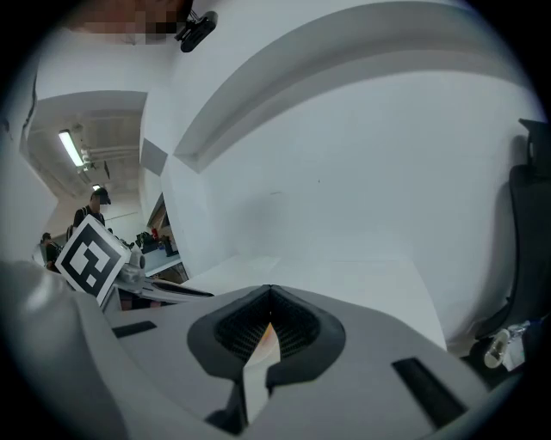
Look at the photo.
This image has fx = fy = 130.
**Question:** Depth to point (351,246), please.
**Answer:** Around 0.38 m.

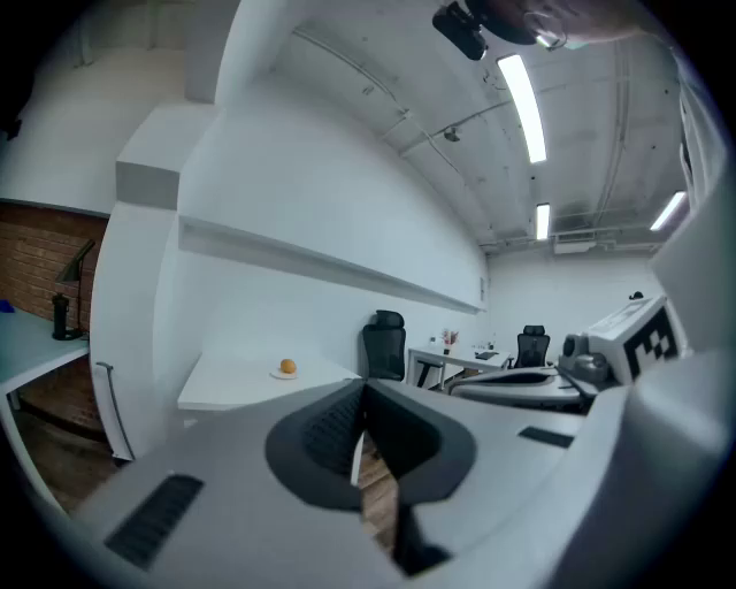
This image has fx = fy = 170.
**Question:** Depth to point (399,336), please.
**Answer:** Around 1.66 m.

